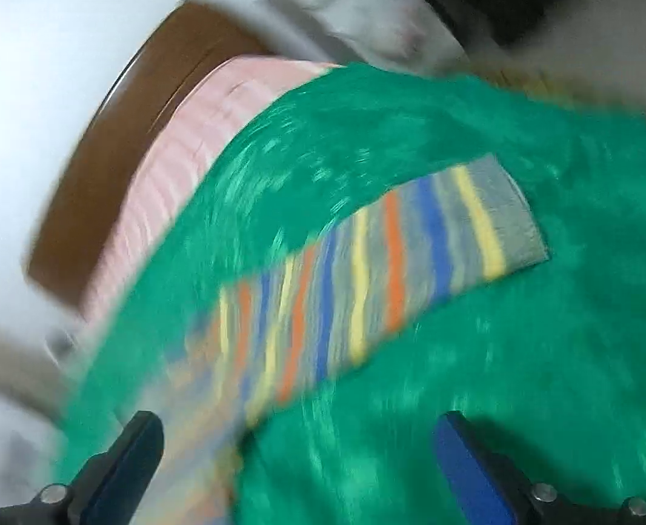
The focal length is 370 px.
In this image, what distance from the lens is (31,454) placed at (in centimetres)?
179.1

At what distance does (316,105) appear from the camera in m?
0.624

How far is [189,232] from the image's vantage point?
0.717m

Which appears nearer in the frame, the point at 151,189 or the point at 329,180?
the point at 329,180

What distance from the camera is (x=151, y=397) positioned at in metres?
0.401

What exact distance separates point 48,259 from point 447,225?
7.556ft

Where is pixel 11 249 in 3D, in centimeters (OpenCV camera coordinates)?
(-195.6, -15.6, 176.4)

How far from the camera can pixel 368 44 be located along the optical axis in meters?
1.297

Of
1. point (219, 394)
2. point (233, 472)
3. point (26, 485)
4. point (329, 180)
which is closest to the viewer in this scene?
point (233, 472)

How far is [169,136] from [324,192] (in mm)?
1342

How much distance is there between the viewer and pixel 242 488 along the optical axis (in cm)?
19.9

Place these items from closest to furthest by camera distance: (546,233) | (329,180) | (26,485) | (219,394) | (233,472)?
(546,233), (233,472), (219,394), (329,180), (26,485)

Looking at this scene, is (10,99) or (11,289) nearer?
(10,99)

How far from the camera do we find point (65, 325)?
2.096 meters

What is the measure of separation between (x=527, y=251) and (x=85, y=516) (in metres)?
0.190

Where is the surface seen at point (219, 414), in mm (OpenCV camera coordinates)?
(-77, 114, 257)

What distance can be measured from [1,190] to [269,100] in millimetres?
1774

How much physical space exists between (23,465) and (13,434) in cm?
24.4

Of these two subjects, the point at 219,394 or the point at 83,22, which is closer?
the point at 219,394

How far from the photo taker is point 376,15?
123.9cm

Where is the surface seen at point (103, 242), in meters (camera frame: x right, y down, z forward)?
(-1.180, -0.140, 1.780)

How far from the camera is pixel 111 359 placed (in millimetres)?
711

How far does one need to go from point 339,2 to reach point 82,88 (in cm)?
132.2
